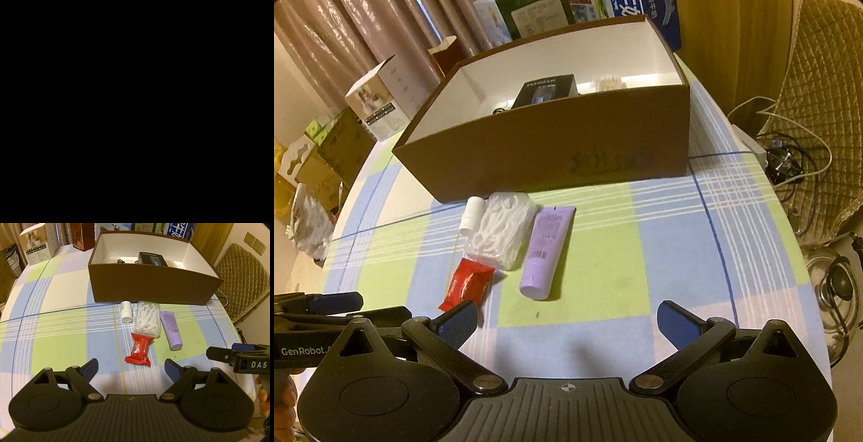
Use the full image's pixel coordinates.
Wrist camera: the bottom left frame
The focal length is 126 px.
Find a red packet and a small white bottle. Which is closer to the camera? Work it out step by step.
Red packet: pixel (139, 349), depth ≈ 23.9 cm
Small white bottle: pixel (125, 311), depth ≈ 28.8 cm
Compare the depths: 23.9 < 28.8
Answer: red packet
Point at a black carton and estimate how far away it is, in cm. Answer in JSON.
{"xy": [152, 259], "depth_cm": 33.5}
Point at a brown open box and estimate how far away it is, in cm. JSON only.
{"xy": [152, 285], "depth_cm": 27.7}
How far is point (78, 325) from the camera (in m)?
0.285
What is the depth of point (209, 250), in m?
0.646
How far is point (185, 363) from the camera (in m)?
0.261
